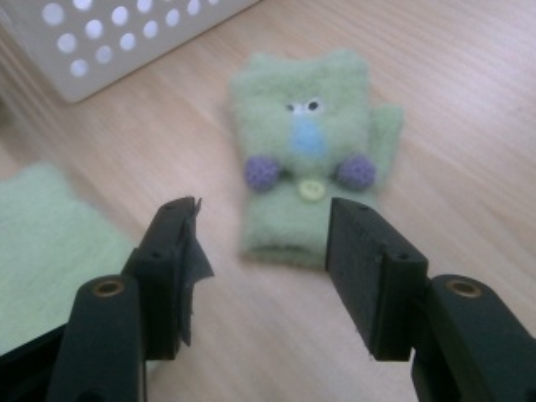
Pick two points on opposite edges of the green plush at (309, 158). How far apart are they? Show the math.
True size ≈ 7.1 cm
Opposite edges: (243, 161), (392, 155)
Size in pixels = sqrt((392 - 243)^2 + (161 - 155)^2) = 149 px
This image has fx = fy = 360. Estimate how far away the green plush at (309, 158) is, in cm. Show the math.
Distance = focal length * true size / size in pixels = 360 * 7.1 / 149 = 17.2 cm
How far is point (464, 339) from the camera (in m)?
0.054
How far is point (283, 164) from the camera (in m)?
0.156
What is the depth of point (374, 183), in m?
0.160
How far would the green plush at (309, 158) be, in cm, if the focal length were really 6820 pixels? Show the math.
Distance = focal length * true size / size in pixels = 6820 * 7.1 / 149 = 325.0 cm
